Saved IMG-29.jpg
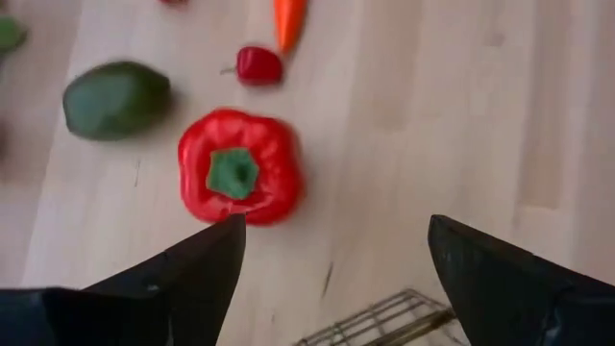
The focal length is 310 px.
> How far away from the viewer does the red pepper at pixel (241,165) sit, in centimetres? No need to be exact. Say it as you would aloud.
Seventeen centimetres.
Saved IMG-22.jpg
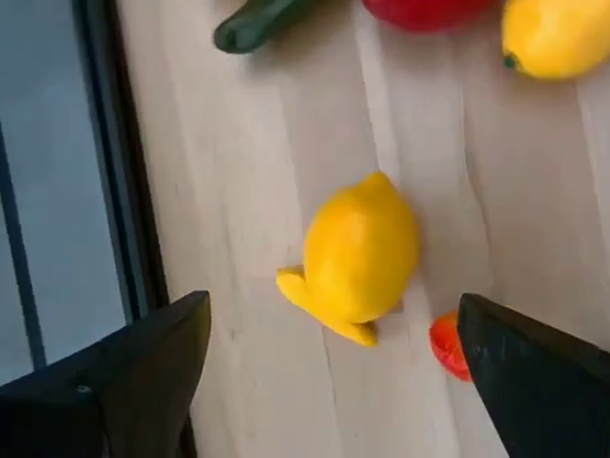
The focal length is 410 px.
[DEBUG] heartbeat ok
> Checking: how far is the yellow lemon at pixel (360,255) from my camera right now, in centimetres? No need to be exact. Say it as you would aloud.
Eighteen centimetres.
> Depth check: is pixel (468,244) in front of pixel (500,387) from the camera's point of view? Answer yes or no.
No.
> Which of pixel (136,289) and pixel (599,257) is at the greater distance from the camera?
Pixel (136,289).
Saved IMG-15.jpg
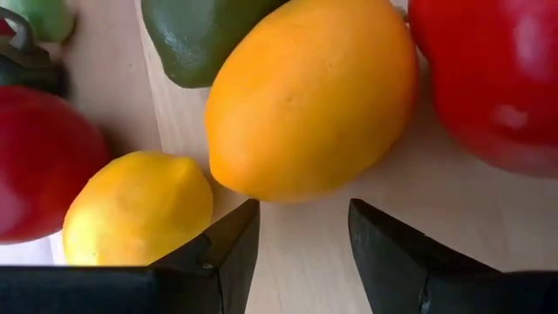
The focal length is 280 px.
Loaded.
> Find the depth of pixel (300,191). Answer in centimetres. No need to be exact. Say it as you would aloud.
Nine centimetres.
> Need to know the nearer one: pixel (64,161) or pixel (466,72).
Pixel (466,72).
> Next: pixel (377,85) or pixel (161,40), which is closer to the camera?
Pixel (377,85).
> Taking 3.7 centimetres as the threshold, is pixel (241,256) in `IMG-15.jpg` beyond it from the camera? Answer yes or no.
Yes.
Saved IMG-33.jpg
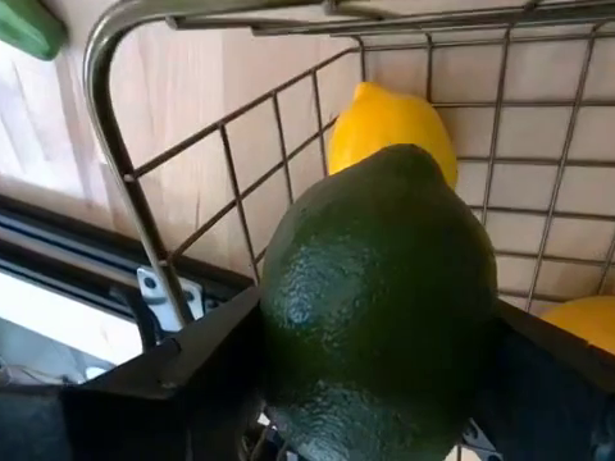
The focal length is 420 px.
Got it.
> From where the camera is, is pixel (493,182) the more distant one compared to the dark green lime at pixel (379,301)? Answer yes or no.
Yes.
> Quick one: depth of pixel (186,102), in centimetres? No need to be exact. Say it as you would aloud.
Twenty-three centimetres.
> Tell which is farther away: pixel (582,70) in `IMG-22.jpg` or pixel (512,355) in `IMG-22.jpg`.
Pixel (582,70) in `IMG-22.jpg`.
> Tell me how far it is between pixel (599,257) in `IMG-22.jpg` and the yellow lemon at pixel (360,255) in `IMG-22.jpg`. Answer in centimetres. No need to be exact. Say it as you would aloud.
Eleven centimetres.
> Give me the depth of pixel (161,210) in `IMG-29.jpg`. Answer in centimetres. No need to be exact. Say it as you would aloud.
Twenty-five centimetres.
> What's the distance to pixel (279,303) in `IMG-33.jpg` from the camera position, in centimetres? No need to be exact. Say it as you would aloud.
Eight centimetres.
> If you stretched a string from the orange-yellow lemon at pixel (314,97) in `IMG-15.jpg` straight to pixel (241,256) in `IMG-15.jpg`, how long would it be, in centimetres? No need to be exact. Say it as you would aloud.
Five centimetres.
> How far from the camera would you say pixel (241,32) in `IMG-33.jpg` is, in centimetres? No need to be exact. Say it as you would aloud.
Nineteen centimetres.
